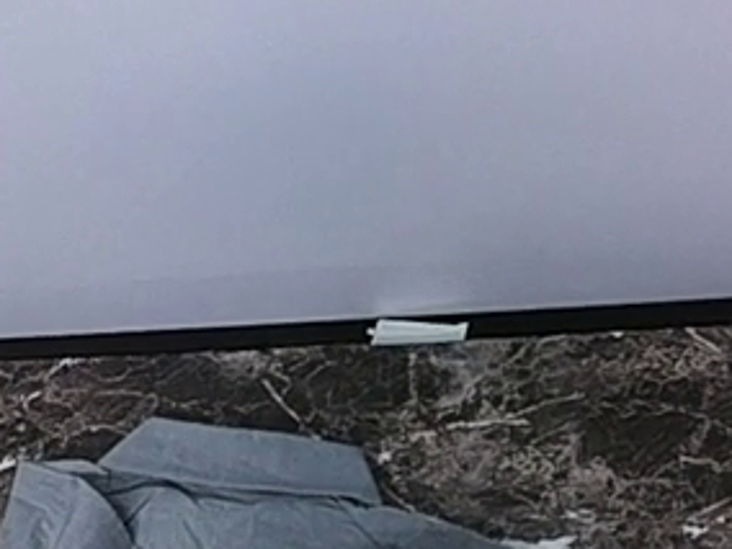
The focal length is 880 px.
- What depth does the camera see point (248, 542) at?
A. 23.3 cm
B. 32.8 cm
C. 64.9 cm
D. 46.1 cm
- D
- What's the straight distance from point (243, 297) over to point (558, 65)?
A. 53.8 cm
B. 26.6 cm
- B
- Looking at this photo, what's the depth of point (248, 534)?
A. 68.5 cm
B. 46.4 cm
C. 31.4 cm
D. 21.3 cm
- B
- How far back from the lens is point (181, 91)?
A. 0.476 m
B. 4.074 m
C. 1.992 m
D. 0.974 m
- A
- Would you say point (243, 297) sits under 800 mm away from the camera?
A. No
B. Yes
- B
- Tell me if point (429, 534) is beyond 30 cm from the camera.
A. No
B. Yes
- B
